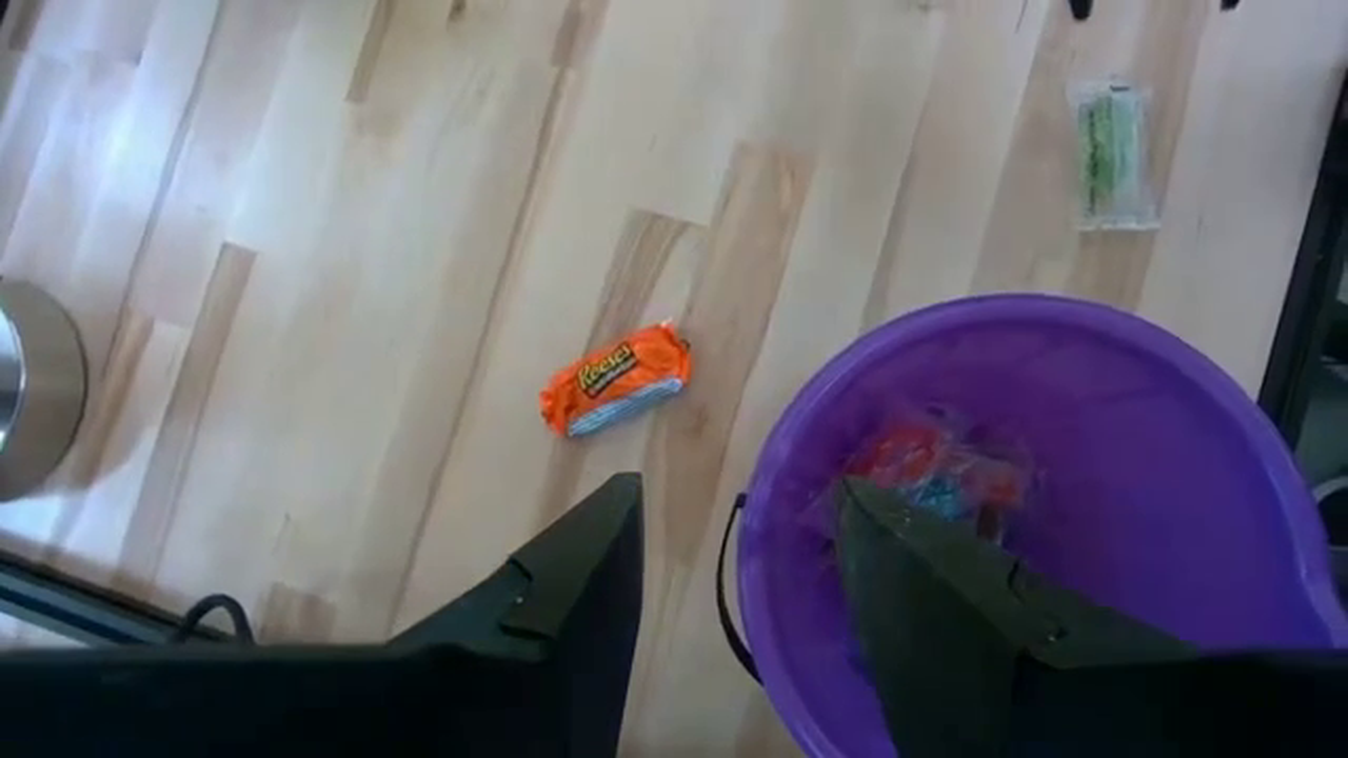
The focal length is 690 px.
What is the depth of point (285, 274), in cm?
37.7
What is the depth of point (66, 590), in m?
0.37
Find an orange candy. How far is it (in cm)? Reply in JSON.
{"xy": [616, 382], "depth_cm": 33.8}
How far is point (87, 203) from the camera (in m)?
0.39
